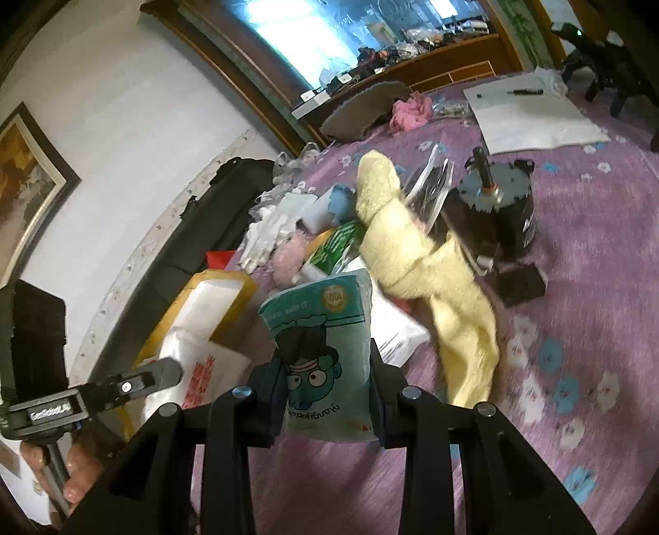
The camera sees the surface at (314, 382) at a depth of 9.0 centimeters.
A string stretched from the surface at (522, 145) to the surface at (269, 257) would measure 36.7 centimeters.
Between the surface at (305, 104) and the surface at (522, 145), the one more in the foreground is the surface at (522, 145).
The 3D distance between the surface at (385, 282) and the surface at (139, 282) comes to 136.6 centimeters.
